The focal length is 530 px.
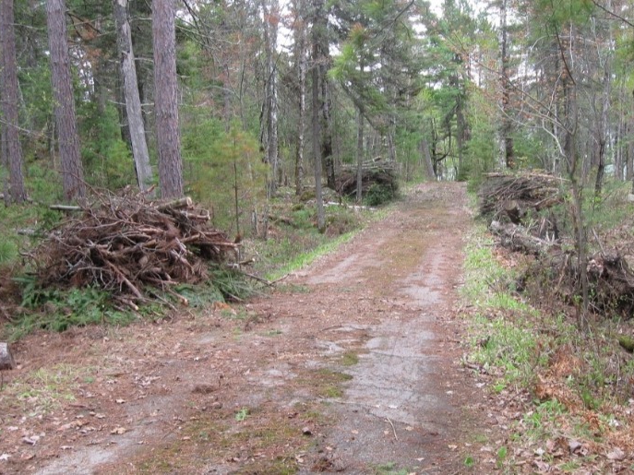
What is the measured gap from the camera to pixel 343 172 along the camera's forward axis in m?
29.8

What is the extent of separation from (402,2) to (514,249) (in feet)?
31.7

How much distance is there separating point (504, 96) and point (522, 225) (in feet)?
31.2

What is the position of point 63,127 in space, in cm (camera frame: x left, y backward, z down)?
(568, -1224, -246)

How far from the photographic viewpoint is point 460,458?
414cm

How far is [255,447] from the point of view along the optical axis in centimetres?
429

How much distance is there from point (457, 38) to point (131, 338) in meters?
6.02

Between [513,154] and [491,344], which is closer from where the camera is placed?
[491,344]

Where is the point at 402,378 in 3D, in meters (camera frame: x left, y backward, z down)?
(-0.97, -5.97, 1.59)

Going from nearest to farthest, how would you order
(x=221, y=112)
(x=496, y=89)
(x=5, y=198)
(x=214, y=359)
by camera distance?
(x=214, y=359)
(x=496, y=89)
(x=5, y=198)
(x=221, y=112)

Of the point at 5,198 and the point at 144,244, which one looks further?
the point at 5,198

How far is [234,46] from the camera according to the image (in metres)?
22.9

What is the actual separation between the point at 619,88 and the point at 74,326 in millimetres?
23840

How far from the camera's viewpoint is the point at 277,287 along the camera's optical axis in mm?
11438

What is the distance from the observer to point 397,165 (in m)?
32.3

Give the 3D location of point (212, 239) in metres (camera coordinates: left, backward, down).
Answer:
(1.95, -10.13, 0.03)

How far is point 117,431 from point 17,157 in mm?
16125

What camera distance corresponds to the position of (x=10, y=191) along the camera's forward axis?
18322 mm

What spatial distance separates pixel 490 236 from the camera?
1761cm

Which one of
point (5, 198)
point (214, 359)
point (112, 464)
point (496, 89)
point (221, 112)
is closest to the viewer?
point (112, 464)

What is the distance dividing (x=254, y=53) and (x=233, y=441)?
23317 mm

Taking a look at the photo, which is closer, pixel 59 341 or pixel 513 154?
pixel 59 341

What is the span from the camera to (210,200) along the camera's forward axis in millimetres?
16106
